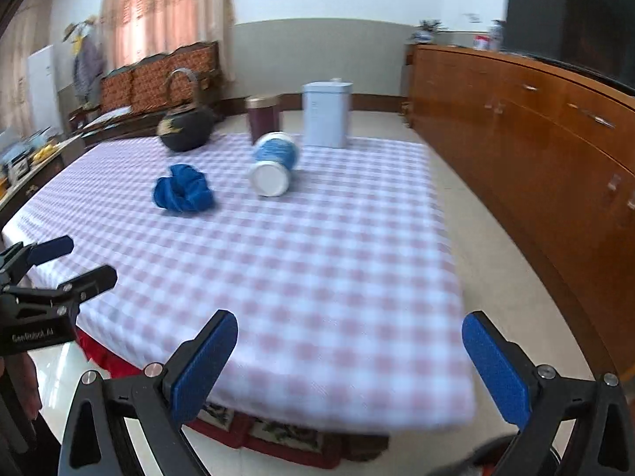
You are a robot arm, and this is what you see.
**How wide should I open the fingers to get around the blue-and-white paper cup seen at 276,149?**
51 mm

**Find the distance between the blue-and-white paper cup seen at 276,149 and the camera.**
346 mm

